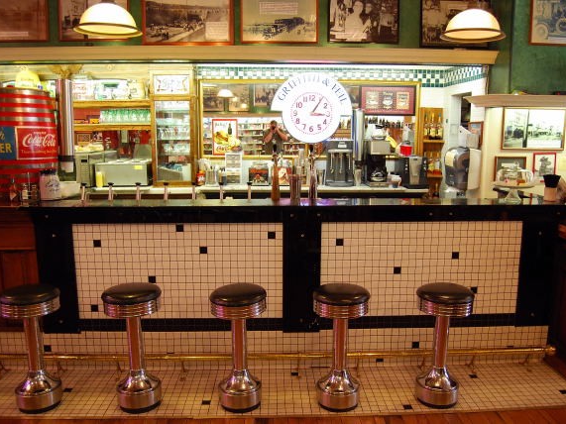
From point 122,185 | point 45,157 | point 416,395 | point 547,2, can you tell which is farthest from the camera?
point 122,185

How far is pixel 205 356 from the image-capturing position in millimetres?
4025

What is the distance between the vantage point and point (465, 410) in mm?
3551

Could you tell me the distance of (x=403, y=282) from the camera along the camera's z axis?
4135 mm

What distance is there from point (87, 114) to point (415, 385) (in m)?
6.75

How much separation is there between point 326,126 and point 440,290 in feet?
8.07

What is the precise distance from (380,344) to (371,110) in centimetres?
489

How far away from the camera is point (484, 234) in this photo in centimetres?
411

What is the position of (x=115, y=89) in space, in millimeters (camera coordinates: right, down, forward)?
(-2550, -1864, 7998)

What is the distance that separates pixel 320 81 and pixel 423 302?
2.87m

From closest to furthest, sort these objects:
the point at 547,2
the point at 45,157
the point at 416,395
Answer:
the point at 416,395 < the point at 45,157 < the point at 547,2

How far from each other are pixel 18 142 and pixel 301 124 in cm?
262

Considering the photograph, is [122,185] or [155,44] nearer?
[155,44]

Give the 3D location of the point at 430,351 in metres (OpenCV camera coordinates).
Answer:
(1.16, 1.09, 4.07)

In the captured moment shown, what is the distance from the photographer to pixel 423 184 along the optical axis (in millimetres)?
7534

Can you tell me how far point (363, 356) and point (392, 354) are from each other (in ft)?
0.74

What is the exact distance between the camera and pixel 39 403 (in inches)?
141

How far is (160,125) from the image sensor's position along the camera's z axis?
303 inches

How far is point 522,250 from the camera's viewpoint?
13.7ft

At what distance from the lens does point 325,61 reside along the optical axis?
252 inches

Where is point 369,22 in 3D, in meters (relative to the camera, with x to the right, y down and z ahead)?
(1.06, -2.33, 6.40)

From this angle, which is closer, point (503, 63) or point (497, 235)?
point (497, 235)
